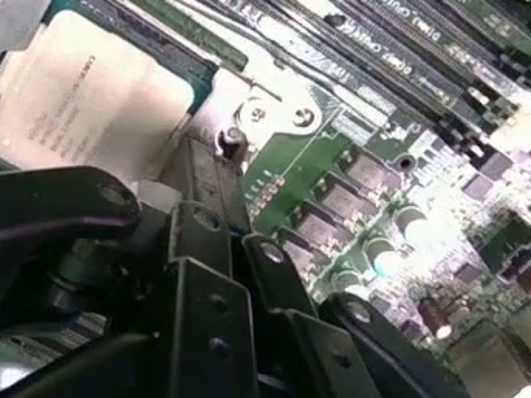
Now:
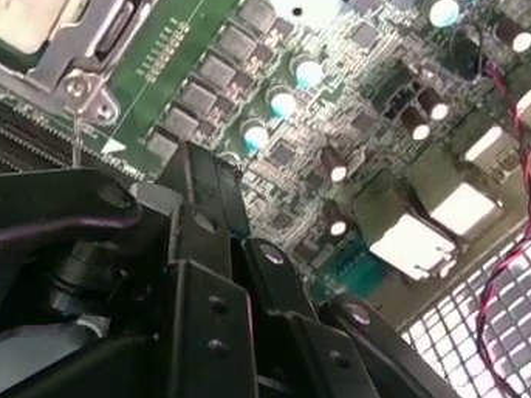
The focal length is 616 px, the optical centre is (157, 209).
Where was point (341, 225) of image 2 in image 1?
hidden
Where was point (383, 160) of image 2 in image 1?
[486, 309]
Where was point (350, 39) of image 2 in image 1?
[461, 191]
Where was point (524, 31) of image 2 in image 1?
out of view
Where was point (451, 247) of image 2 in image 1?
out of view
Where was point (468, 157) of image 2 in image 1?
out of view
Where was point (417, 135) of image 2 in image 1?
out of view
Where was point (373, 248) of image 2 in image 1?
out of view
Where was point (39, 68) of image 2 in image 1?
hidden
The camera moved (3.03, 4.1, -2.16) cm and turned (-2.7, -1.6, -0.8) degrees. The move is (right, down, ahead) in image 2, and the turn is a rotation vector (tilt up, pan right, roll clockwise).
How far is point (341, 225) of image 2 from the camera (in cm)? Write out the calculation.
Same point in image 1: hidden, so can't triangulate
Estimated depth ~ 21.3 cm
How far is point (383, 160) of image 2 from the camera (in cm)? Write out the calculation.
Same point in image 1: (486, 309)
Lens distortion: small
Without the rotation = (486, 309) rotated by (2.7, 1.6, 0.8) degrees = (505, 285)
Shift in y = 285 - 160 = 125 px
Pixels from centre = 285 - 209 = 76 px
Depth = (focal length * move down - pixels from centre * move ahead) / shift = (616 * 4.1 - 76 * (-2.16)) / 125 = (2525.6 - (-164.16)) / 125 = 2689.76 / 125 = 21.5 cm
